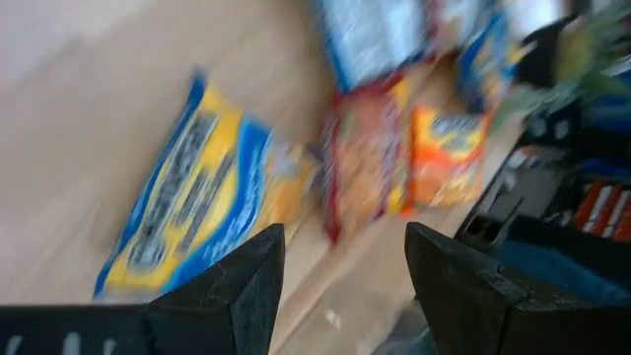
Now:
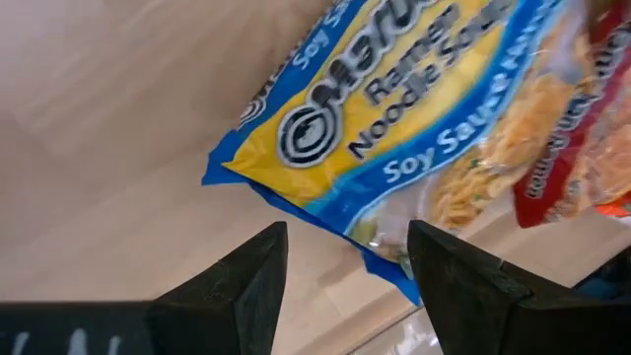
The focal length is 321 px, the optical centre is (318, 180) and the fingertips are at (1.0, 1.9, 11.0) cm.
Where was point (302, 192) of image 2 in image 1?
[153, 283]
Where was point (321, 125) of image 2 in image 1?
[152, 247]
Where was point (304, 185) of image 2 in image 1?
[157, 279]
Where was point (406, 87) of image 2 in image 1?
[193, 216]
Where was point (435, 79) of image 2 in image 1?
[208, 207]
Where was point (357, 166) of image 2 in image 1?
[185, 257]
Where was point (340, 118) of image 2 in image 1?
[163, 239]
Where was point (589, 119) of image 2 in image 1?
[333, 180]
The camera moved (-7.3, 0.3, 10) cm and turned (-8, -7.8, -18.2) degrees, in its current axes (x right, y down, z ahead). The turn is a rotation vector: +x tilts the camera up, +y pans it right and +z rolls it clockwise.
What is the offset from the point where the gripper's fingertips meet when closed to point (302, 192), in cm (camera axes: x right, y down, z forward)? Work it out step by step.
In image 1: (153, 283)
Lens distortion: small
Corrected for the turn = (153, 283) rotated by (8, 7.8, 18.2) degrees = (193, 187)
Parallax in x = 193 − 302 = -109 px
Pixels from centre = 193 − 318 = -125 px
Depth = (focal length × move right − pixels from centre × move ahead) ÷ parallax = (321 × (-7.3) − (-125) × 10) ÷ (-109) = (-2343.3 − (-1250)) ÷ (-109) = -1093.3 ÷ (-109) = 10.0 cm
Right of the camera = (x − centre x) × depth ÷ focal length = (302 − 318) × 10.0 ÷ 321 = -0.5 cm
Down from the camera = (y − centre y) × depth ÷ focal length = (192 − 180) × 10.0 ÷ 321 = 0.4 cm
Offset = (right, down, depth) − fingertips = (-0.5, 0.4, 10.0) − (1.0, 1.9, 11.0) = (-1.5, -1.5, -1.0) cm
Would closing now pinch that exact spot? maybe
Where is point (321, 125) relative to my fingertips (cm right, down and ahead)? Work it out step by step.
In image 1: (152, 247)
Lens distortion: small
Corrected for the turn = (152, 247) rotated by (8, 7.8, 18.2) degrees = (200, 155)
Parallax in x = 200 − 321 = -121 px
Pixels from centre = 200 − 318 = -118 px
Depth = (focal length × move right − pixels from centre × move ahead) ÷ parallax = (321 × (-7.3) − (-118) × 10) ÷ (-121) = (-2343.3 − (-1180)) ÷ (-121) = -1163.3 ÷ (-121) = 9.6 cm
Right of the camera = (x − centre x) × depth ÷ focal length = (321 − 318) × 9.6 ÷ 321 = 0.1 cm
Down from the camera = (y − centre y) × depth ÷ focal length = (125 − 180) × 9.6 ÷ 321 = -1.6 cm
Offset = (right, down, depth) − fingertips = (0.1, -1.6, 9.6) − (1.0, 1.9, 11.0) = (-0.9, -3.5, -1.4) cm
Would closing now pinch that exact spot? no
